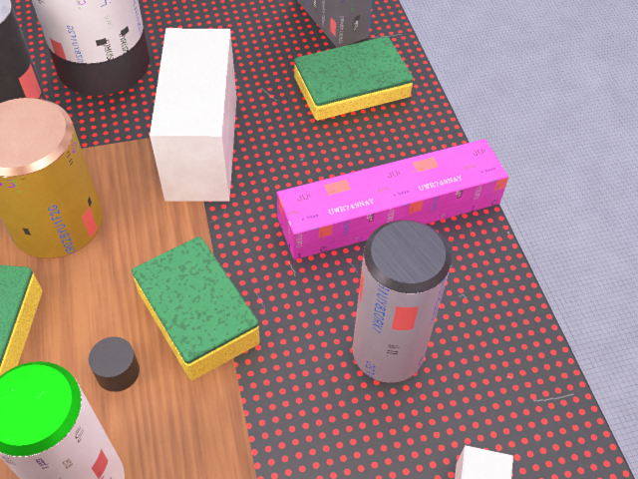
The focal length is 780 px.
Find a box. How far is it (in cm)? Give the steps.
Location: (195, 115)
Edges: (192, 29), (192, 201)
Span in pixels = 201 - 29 = 172 px
Physical span ≈ 14.3 cm
Depth = focal length · physical span / span in pixels = 780 · 14.3 / 172 = 64.8 cm
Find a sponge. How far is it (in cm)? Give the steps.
Location: (353, 77)
Edges: (301, 90), (405, 64)
Span in pixels = √((405 - 301)² + (90 - 64)²) = 107 px
Physical span ≈ 9.9 cm
Depth = focal length · physical span / span in pixels = 780 · 9.9 / 107 = 72.2 cm
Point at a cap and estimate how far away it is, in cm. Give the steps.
Location: (114, 364)
Edges: (102, 339), (126, 388)
Span in pixels = √((126 - 102)² + (388 - 339)²) = 55 px
Physical span ≈ 3.9 cm
Depth = focal length · physical span / span in pixels = 780 · 3.9 / 55 = 55.3 cm
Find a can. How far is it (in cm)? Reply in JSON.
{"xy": [45, 181], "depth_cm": 54.8}
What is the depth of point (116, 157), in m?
0.68
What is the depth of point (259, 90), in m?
0.73
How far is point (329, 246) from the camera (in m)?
0.63
